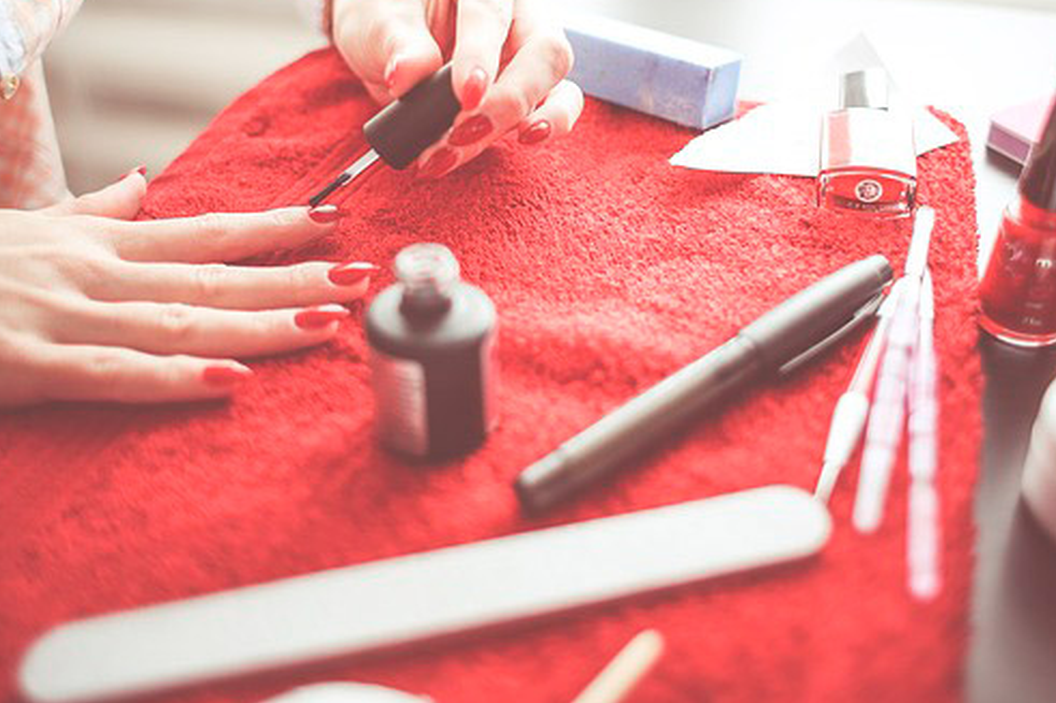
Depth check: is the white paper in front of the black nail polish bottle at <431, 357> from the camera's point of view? no
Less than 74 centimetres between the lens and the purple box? yes
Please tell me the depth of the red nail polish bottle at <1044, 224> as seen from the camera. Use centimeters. 36.4 centimetres
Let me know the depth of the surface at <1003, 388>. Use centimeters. 36.4 centimetres
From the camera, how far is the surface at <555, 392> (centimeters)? 36.1 centimetres
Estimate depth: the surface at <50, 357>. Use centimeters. 35.7 centimetres
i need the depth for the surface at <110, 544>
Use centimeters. 31.9 centimetres
